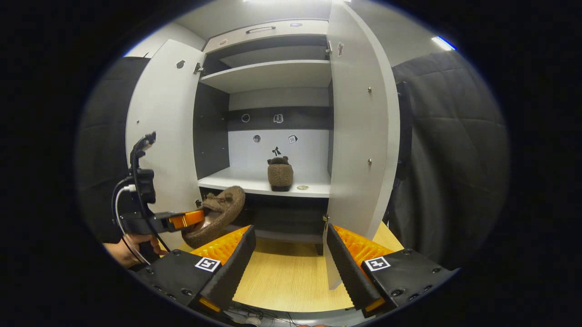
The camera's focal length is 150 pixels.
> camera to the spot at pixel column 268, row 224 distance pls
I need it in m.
0.522
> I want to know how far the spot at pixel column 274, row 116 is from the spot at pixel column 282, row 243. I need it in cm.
68.8
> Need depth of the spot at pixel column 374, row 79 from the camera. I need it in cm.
12.2
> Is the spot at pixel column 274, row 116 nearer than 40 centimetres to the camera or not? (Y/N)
N
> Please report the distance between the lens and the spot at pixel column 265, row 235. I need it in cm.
44.7
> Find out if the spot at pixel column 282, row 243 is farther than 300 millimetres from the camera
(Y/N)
Y
